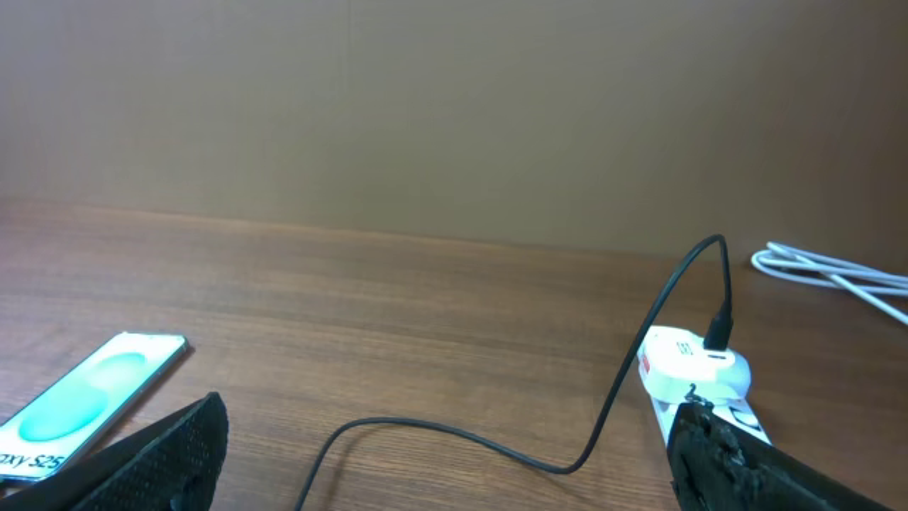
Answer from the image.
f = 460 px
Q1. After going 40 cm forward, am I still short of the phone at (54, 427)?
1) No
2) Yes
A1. 1

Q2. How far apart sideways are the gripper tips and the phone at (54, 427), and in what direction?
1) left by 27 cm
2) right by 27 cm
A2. 1

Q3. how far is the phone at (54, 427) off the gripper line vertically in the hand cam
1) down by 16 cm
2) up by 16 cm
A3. 1

